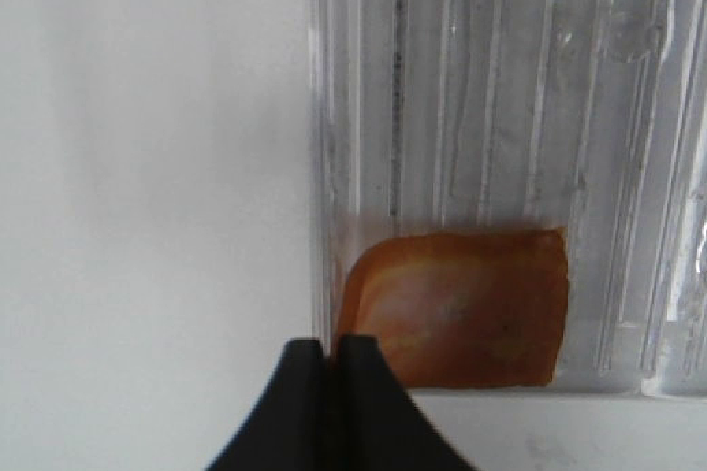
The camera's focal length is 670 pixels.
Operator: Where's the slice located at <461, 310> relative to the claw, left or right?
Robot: right
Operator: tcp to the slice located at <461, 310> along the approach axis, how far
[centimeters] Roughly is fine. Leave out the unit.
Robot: 5
